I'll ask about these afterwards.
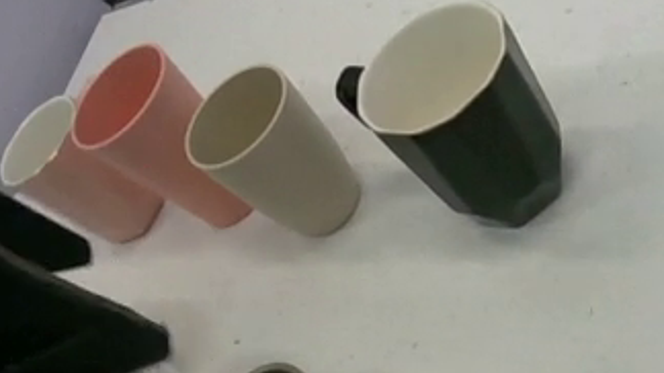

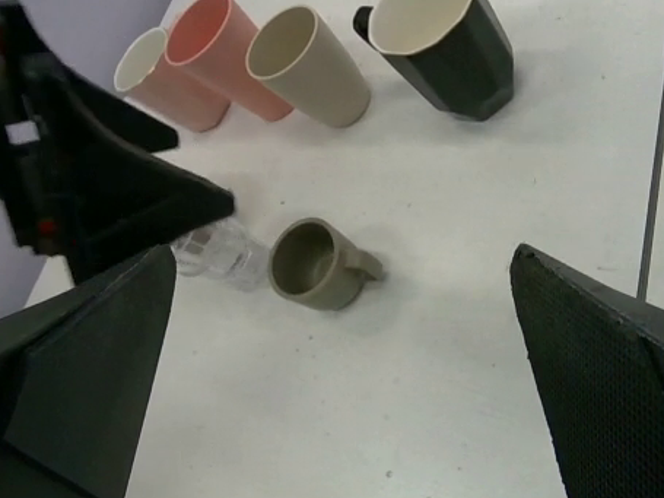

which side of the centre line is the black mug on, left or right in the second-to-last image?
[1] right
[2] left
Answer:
1
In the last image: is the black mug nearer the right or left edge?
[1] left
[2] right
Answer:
2
